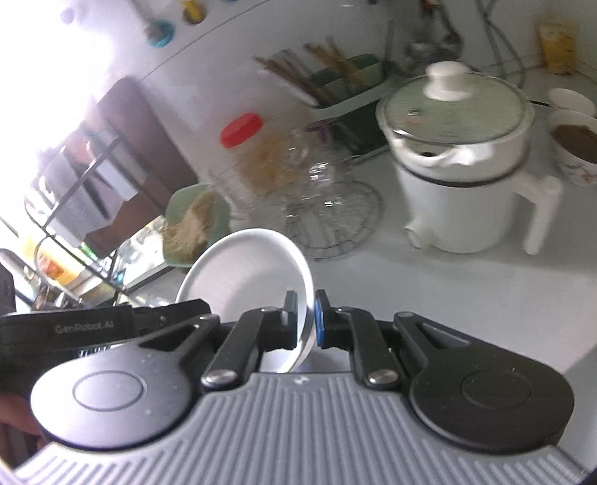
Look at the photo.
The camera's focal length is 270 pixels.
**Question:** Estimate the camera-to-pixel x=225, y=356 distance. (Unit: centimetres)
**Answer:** 6 centimetres

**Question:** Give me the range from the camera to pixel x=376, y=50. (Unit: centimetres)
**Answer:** 46 centimetres

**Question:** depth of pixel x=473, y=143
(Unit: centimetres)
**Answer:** 19 centimetres

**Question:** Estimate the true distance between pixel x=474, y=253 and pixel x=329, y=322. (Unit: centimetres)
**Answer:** 31 centimetres

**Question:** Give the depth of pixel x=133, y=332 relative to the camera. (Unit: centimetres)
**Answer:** 13 centimetres

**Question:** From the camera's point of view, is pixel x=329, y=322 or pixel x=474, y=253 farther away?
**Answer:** Pixel x=474, y=253

